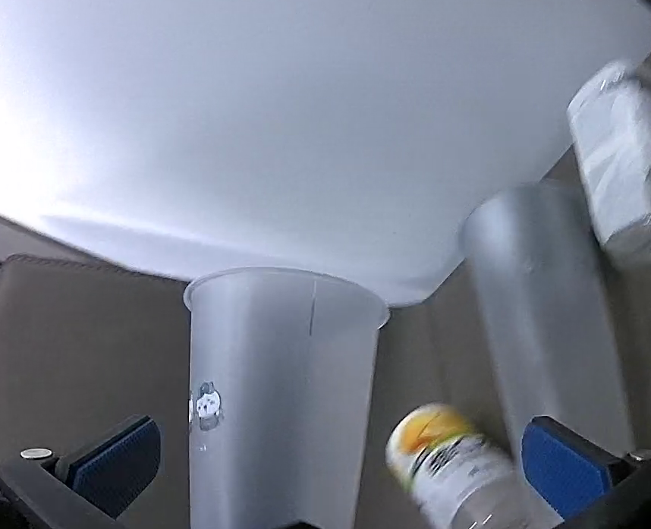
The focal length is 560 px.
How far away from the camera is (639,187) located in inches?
9.13

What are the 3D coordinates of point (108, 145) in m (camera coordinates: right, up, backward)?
(-0.182, 0.101, -0.445)

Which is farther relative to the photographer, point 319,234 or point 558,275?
point 319,234

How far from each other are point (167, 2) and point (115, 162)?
0.513 ft

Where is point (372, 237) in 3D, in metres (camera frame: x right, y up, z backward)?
(0.042, 0.025, -0.516)

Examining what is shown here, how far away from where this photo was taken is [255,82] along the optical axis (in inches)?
15.88

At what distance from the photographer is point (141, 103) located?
0.416 metres

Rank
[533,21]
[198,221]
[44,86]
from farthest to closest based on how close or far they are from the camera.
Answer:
[198,221]
[44,86]
[533,21]

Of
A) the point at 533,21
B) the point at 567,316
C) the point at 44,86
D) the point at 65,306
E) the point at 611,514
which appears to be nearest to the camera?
the point at 611,514

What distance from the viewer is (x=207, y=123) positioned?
16.99 inches

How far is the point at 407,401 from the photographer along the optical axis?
0.457m

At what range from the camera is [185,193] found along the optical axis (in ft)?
1.592

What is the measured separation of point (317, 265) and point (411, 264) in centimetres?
9.0

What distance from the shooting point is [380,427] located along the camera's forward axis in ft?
1.466

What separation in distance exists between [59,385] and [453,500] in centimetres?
31.2

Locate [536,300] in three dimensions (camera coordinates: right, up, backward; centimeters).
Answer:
(11.7, -1.9, -29.8)

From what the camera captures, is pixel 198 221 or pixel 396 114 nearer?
pixel 396 114

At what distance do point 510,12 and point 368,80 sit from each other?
11.5cm

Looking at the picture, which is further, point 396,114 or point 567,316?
point 396,114

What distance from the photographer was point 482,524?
28.8 cm

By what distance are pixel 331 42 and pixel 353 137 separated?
0.085 meters

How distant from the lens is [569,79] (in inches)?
15.01

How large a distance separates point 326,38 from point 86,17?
177mm
